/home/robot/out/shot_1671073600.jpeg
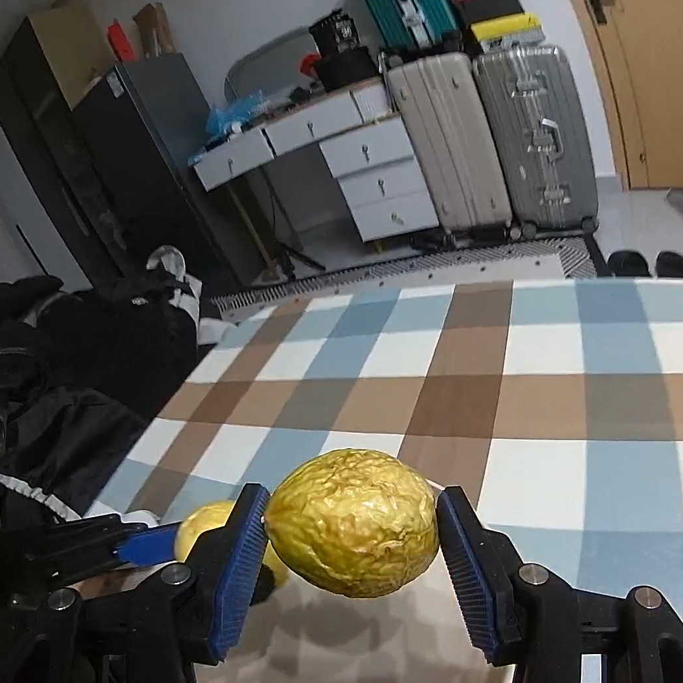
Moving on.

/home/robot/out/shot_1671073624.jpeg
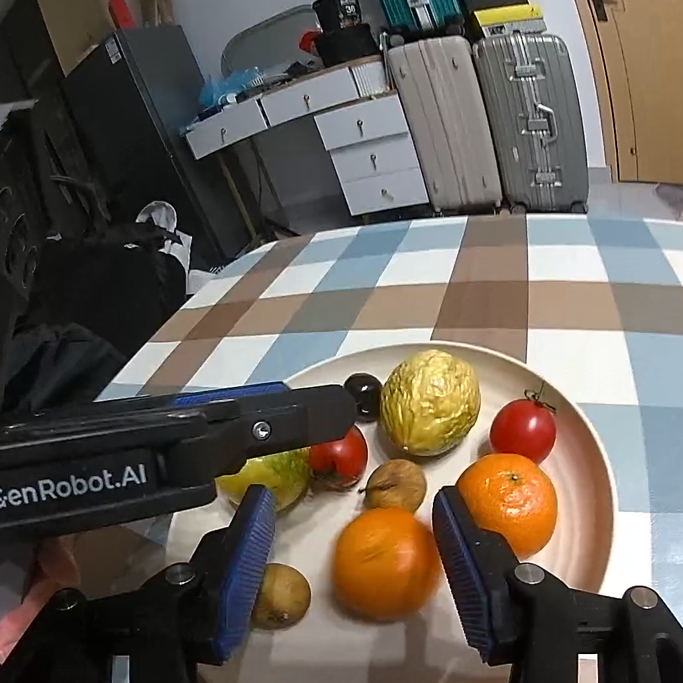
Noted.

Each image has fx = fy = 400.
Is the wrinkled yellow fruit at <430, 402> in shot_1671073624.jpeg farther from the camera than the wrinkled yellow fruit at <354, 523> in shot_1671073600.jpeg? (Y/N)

Y.

